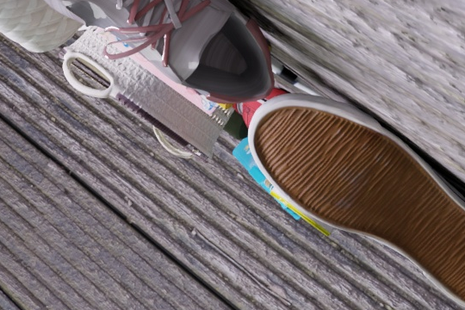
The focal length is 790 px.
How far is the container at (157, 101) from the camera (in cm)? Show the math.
Opposite edges: (63, 48), (216, 145)
Actual span ~ 23.4 cm
Span in pixels = sqrt((216 - 63)**2 + (145 - 48)**2) = 181 px
Distance = focal length * actual span / span in pixels = 790 * 23.4 / 181 = 102.1 cm
